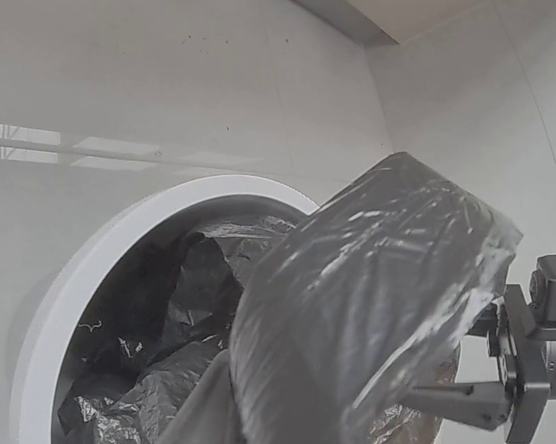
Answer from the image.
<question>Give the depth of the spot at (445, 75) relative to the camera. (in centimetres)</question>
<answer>87.7 cm or so.</answer>
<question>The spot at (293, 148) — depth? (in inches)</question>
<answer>It's about 25.6 in away.</answer>
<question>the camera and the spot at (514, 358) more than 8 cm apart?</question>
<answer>Yep.</answer>
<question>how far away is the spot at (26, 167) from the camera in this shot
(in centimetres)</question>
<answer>Around 30.9 cm.</answer>
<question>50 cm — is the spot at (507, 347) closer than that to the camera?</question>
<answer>Yep.</answer>
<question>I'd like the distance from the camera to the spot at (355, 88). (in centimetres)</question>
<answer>That's 90.9 cm.</answer>
